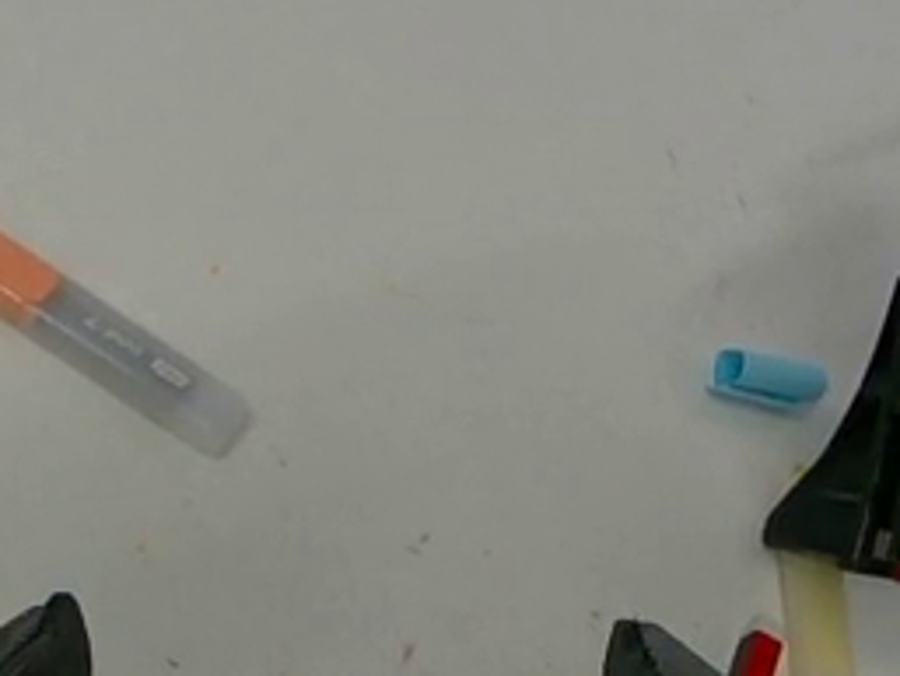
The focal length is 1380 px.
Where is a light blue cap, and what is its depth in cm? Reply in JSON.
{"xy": [744, 376], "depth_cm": 52.5}
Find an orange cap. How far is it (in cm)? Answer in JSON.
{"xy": [5, 278], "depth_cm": 44.1}
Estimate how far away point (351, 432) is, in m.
0.48
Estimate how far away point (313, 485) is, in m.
0.47
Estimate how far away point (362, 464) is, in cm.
47.6
